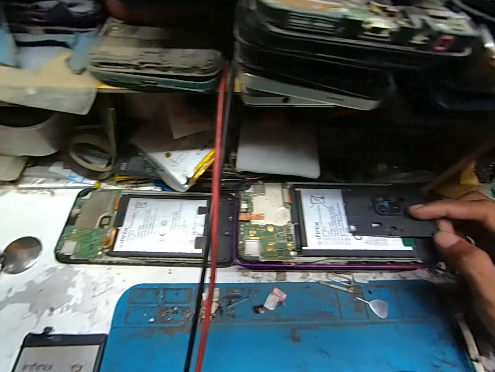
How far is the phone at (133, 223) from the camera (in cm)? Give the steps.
Opposite edges: (64, 225), (233, 231)
Actual size across the view ≈ 16.3 cm
Size in the image = √((233 - 64)² + (231 - 225)²) = 169 px
Focal length ≈ 230 px
Distance from the camera = focal length · actual size / size in the image = 230 · 16.3 / 169 = 22.2 cm
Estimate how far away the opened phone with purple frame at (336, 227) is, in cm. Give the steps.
Opposite edges: (235, 225), (435, 228)
Actual size across the view ≈ 16.4 cm
Size in the image = √((435 - 235)² + (228 - 225)²) = 200 px
Distance from the camera = focal length · actual size / size in the image = 230 · 16.4 / 200 = 18.9 cm
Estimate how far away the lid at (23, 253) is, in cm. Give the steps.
Opposite edges: (0, 253), (41, 253)
Actual size across the view ≈ 3.9 cm
Size in the image = 41 - 0 = 41 px
Distance from the camera = focal length · actual size / size in the image = 230 · 3.9 / 41 = 21.9 cm
